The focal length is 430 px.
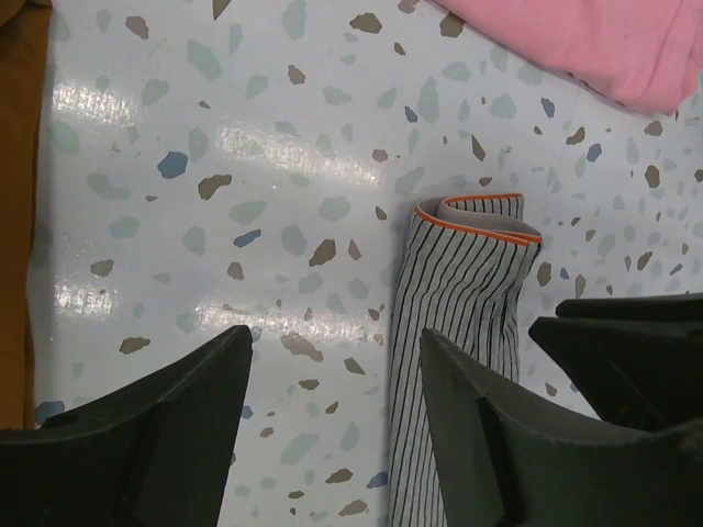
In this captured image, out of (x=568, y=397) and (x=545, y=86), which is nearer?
(x=545, y=86)

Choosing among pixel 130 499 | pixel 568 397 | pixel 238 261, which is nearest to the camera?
pixel 130 499

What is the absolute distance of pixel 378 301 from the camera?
27.9cm

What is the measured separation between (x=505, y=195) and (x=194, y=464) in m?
0.241

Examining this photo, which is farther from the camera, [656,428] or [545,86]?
[545,86]

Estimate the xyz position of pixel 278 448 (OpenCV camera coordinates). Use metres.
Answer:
(-0.051, 0.116, 0.273)

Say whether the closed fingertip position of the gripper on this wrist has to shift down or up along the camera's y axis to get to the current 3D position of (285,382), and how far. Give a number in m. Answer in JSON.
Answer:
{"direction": "down", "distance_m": 0.048}

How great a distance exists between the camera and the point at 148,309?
0.752 ft

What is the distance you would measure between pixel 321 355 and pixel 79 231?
0.491ft

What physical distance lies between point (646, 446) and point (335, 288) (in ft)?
0.753

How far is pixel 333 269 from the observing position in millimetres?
263

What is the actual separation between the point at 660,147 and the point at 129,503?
16.52 inches

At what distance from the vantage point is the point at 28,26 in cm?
18.3

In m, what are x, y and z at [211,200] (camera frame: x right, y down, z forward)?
(-0.079, -0.036, 0.230)

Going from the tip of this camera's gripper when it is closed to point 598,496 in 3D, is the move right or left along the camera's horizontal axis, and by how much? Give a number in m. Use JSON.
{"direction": "right", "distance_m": 0.036}

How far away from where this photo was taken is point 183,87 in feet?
0.705

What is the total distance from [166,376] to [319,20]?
8.26 inches

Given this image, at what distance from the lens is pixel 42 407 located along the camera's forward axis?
0.220 m

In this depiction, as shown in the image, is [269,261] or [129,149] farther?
[269,261]

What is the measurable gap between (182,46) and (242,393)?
175mm

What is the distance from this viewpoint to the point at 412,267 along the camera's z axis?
0.268 meters

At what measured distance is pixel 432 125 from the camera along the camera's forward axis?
268mm

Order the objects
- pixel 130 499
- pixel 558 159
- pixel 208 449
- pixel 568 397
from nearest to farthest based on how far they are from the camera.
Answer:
pixel 130 499
pixel 208 449
pixel 558 159
pixel 568 397

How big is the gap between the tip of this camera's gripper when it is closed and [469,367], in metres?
0.056

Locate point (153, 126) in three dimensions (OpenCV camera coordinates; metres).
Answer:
(-0.103, -0.070, 0.213)

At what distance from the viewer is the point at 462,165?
282mm

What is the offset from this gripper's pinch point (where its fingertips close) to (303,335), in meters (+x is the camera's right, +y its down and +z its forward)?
(-0.026, 0.018, 0.116)
